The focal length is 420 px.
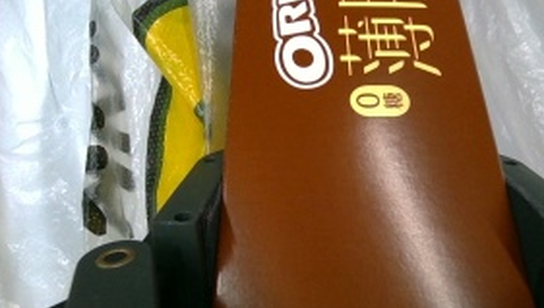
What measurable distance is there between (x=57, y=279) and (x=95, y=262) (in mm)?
79

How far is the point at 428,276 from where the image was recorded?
71 mm

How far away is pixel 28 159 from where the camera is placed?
151 millimetres

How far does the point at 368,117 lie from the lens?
0.086 metres

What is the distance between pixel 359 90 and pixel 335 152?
0.016 meters

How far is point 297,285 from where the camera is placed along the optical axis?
7.2 centimetres

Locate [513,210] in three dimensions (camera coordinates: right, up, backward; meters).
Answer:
(0.046, -0.011, -0.075)

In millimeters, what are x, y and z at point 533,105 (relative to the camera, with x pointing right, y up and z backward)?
(92, 17, -139)

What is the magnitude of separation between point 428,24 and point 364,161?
1.59 inches

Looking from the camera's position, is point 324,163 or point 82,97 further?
point 82,97

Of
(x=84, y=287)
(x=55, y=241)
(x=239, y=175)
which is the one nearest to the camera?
(x=84, y=287)

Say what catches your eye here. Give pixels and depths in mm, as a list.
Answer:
- box (364, 184): 80 mm

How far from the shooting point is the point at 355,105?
0.088 metres

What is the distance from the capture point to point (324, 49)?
0.095 meters

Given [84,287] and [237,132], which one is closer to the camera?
[84,287]

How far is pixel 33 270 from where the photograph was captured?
13.7 centimetres

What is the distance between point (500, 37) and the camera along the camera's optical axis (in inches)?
6.07

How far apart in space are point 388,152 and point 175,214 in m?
0.042
